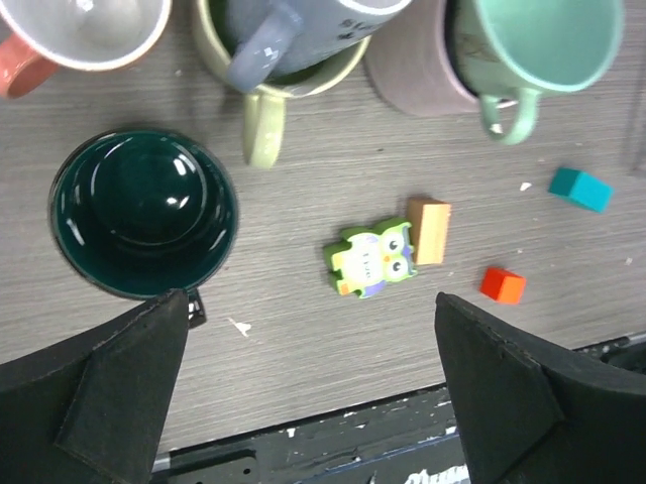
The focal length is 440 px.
If an outpainting tool extended the scene outward past the brown block at pixel (429, 212), away from the dark green mug, which border would grow, right or left?
[A] left [B] right
Answer:
B
Would an arrow drawn from the gripper pointing away from the dark green mug aim to the left or right?
[A] left [B] right
Answer:
B
From the camera's perspective, should a hand pushing the teal block at pixel (574, 186) sideways away from the gripper start on its right or left side?
[A] left [B] right
Answer:
A
If someone accidentally deleted half the image and the teal block at pixel (574, 186) survived, which half went, right or left?
[A] left [B] right
Answer:
A
